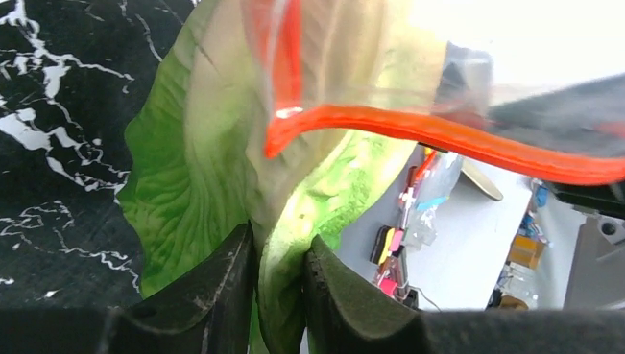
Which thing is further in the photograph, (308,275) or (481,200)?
(481,200)

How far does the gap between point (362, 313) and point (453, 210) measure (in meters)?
2.661

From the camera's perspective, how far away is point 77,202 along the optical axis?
23.7 cm

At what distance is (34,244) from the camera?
0.223m

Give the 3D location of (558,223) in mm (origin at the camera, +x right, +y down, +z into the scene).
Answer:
(1509, 284, 2657)

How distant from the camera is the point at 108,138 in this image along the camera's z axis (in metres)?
0.243

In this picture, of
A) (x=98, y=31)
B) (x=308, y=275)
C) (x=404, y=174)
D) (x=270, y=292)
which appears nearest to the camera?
(x=308, y=275)

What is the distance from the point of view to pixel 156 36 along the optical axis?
0.248m

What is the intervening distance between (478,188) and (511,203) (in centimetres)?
20.6

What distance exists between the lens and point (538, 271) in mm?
2558

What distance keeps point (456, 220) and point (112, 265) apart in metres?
2.492

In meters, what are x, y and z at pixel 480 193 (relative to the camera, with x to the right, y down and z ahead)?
(1.034, 0.101, 2.647)

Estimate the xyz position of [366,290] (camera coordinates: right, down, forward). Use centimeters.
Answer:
(1.1, 2.3, 8.6)

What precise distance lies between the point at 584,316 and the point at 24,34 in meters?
0.234

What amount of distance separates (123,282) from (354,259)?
50.1 centimetres

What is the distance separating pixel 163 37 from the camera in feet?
0.829

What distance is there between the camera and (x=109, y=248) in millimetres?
268

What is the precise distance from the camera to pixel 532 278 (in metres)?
2.508

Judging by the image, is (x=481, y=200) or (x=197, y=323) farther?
(x=481, y=200)

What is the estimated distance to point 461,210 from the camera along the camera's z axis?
2.589m

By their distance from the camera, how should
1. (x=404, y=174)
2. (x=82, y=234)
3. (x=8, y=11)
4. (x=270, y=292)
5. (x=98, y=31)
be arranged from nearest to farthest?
(x=270, y=292) → (x=8, y=11) → (x=98, y=31) → (x=82, y=234) → (x=404, y=174)

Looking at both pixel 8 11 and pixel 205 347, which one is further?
pixel 8 11

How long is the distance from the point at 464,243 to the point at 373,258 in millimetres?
1852
